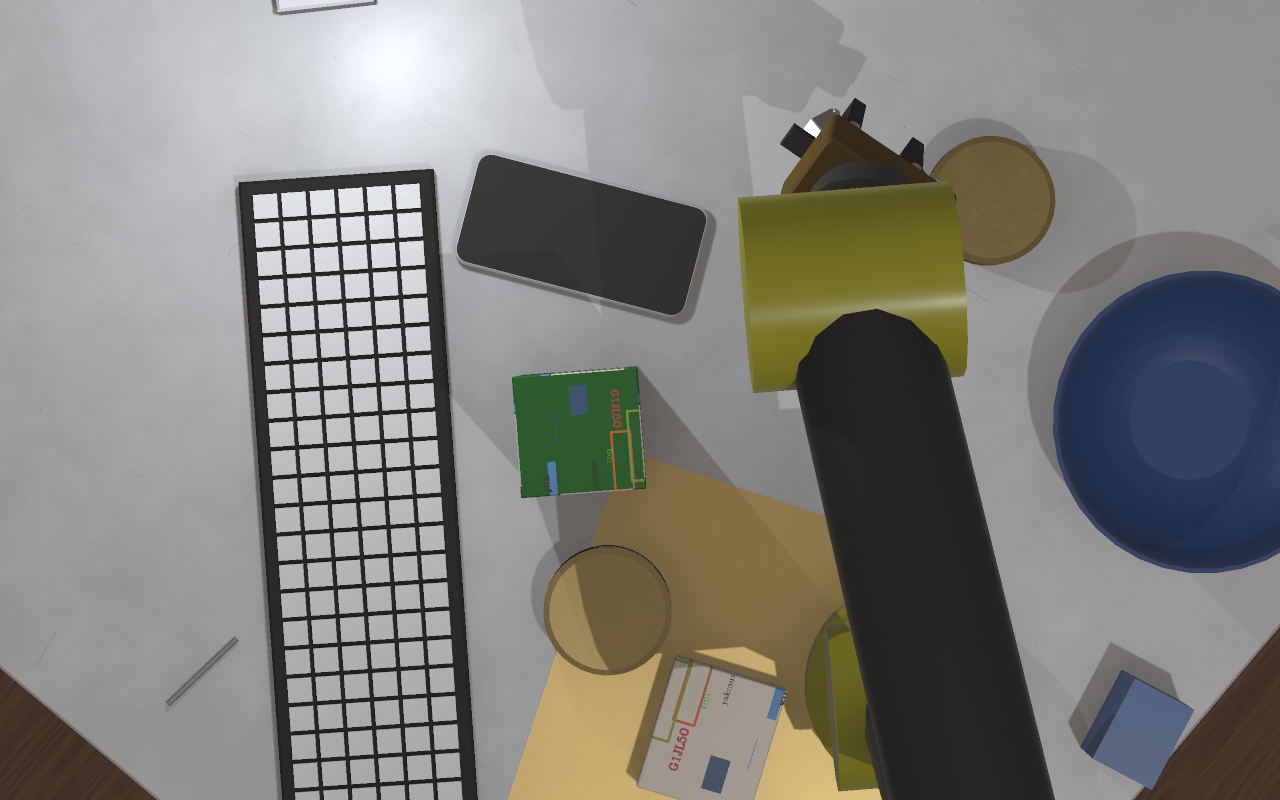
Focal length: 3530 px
The camera sees the bowl at (1178,422) at a depth of 2.4 m.
Looking at the spot at pixel (881,517) and the box at (579,432), what sits nearer the lens is the spot at pixel (881,517).
The camera is separated from the spot at pixel (318,403) by 2.3 m.
Between the spot at pixel (1172,773) and the spot at pixel (674,708), the lens is nearest to the spot at pixel (674,708).
The range from the camera to the spot at pixel (643,124) is 2.4 m.
Measured in 3D, the distance from the spot at pixel (643,124) to the spot at pixel (674,708) is 0.4 m.
